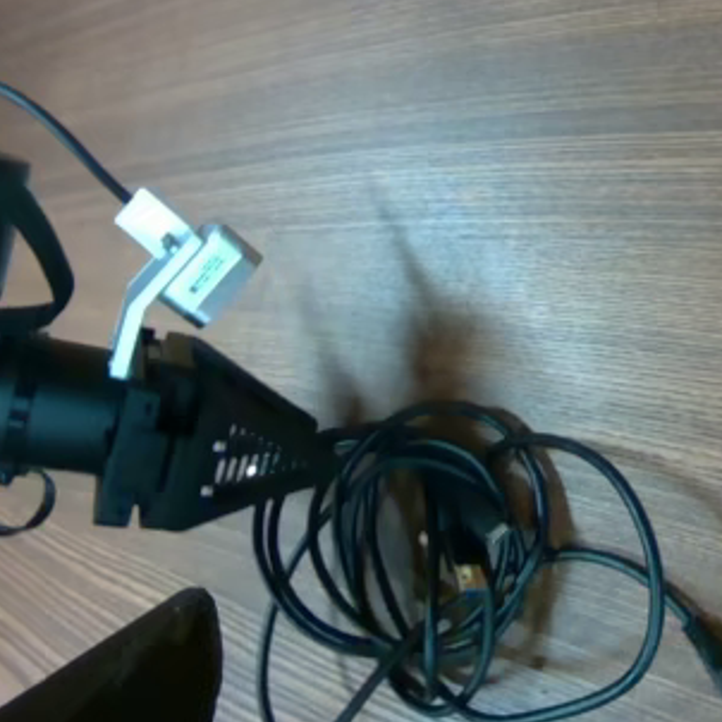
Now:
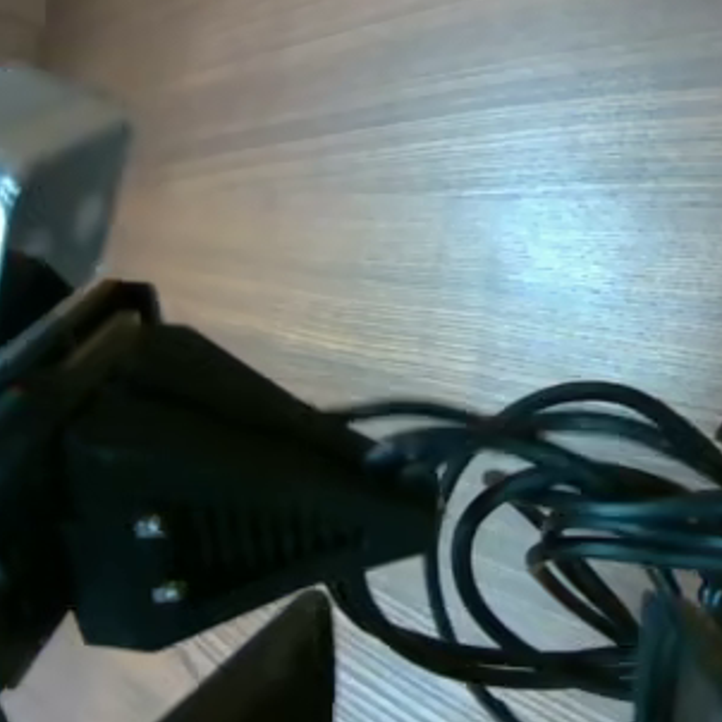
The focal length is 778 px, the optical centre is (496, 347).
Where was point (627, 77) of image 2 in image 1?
[415, 132]
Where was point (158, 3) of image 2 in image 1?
[17, 52]
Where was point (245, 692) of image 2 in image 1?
on the gripper
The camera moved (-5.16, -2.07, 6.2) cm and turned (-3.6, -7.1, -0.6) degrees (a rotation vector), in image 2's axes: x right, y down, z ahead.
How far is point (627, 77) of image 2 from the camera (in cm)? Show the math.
Match in image 1: (415, 132)
Lens distortion: small
With the camera's turn undone = (415, 132) rotated by (3.6, 7.1, 0.6) degrees = (514, 79)
Disparity in x = 514 − 627 = -113 px
Pixels from centre = 514 − 496 = 18 px
Depth = (focal length × move right − pixels from centre × move ahead) / disparity = (778 × (-5.16) − 18 × 6.2) / (-113) = (-4014.48 − 111.6) / (-113) = -4126.08 / (-113) = 36.5 cm
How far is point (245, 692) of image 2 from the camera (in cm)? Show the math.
Match in image 1: it moves with the camera, so can't triangulate
Depth ≈ 6.7 cm
